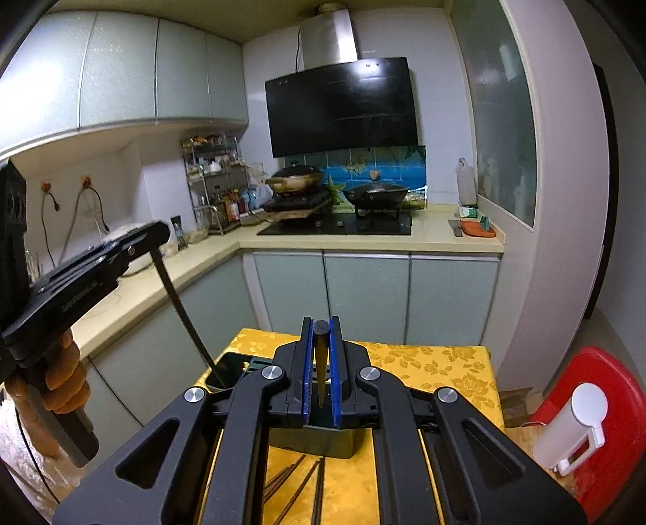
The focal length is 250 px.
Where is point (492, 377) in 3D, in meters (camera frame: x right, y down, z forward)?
(0.366, 0.240, 0.396)

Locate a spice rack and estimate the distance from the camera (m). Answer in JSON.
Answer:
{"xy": [214, 186], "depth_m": 1.370}

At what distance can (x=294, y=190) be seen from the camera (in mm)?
1197

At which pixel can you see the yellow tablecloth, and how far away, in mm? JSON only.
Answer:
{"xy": [436, 364], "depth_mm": 479}

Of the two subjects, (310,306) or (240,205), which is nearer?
(310,306)

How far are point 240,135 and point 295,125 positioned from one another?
1.645ft

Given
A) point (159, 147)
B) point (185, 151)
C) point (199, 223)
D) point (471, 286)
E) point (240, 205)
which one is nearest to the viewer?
point (471, 286)

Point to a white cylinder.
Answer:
[569, 428]

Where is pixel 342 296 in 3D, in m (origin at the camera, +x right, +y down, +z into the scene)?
(0.098, 0.141, 1.117)

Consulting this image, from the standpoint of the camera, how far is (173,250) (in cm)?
112.6

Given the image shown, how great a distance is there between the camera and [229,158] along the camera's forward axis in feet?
4.682

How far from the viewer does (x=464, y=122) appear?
105.2cm

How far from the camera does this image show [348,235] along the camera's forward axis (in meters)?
1.056

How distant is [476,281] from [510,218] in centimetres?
29.7

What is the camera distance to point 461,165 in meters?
1.126

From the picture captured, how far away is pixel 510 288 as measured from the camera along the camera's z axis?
2.273 ft

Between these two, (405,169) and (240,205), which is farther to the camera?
(240,205)

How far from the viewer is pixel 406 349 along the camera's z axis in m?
0.538

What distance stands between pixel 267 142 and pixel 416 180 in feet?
3.247

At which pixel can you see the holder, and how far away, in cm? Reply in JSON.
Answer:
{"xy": [226, 374], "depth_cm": 35.7}

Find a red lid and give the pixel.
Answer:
[606, 388]

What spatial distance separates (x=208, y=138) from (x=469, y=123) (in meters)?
1.523
